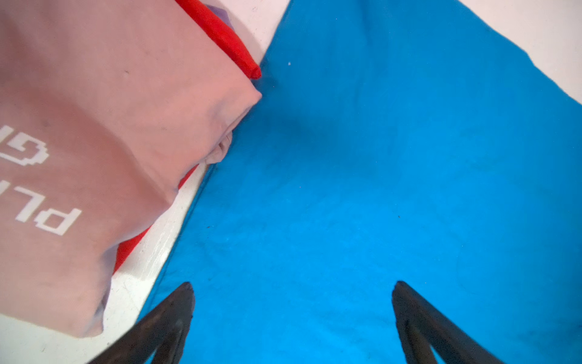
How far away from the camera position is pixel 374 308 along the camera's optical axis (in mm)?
207

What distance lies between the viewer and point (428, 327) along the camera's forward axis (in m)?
0.070

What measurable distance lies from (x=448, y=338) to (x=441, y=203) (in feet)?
0.609

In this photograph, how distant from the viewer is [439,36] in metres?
0.202

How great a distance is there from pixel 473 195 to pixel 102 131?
1.061ft

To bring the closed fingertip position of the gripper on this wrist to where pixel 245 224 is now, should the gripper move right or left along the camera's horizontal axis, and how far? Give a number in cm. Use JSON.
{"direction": "left", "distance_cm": 4.0}

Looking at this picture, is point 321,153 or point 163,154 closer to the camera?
point 163,154

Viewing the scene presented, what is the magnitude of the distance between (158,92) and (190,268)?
129mm

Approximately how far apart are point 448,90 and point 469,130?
46mm

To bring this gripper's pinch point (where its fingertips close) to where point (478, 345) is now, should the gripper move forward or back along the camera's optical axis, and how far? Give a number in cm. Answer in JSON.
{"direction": "back", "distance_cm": 3.4}

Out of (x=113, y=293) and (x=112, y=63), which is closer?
(x=112, y=63)

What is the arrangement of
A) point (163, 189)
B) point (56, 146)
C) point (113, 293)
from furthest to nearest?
point (113, 293) → point (163, 189) → point (56, 146)

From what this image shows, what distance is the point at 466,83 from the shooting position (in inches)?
8.29

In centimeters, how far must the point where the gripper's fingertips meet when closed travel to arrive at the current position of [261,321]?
12.0

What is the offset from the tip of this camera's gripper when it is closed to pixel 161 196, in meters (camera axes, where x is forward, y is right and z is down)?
(0.040, -0.085, -0.040)

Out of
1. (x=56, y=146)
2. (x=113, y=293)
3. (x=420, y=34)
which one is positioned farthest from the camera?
(x=420, y=34)

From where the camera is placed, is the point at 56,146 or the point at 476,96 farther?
the point at 476,96

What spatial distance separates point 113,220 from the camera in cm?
11.2

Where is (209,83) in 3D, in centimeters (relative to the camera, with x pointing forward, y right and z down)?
(12.7, -5.2, -5.6)

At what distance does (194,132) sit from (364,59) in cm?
16.0

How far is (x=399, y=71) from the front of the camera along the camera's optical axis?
0.640ft

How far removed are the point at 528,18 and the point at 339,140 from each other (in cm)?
25.4

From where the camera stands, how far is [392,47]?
192 millimetres

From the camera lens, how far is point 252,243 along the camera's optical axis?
0.180 m

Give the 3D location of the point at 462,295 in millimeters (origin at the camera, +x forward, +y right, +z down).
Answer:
(226, 188, 121)

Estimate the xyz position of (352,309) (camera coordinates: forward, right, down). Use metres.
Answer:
(0.202, 0.060, 0.121)

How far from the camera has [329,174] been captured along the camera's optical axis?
189 millimetres
